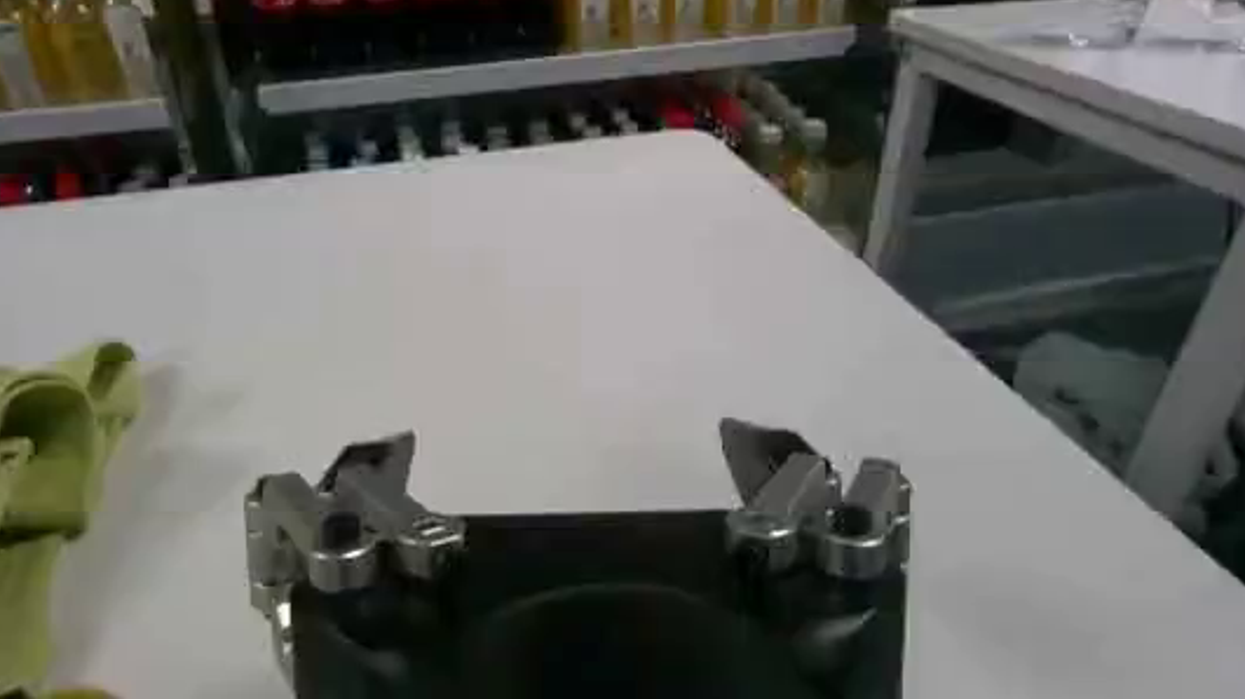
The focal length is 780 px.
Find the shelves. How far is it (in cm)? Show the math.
Location: (500, 69)
Edge pixels: (261, 101), (856, 39)
Size in pixels = √((856 − 261)² + (101 − 39)²) = 598 px
Actual size ≈ 87.2 cm
Depth = focal length × actual size / size in pixels = 780 × 87.2 / 598 = 113.7 cm
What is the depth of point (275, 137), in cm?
118.8
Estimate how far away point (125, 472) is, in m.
0.34
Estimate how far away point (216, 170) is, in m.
0.99
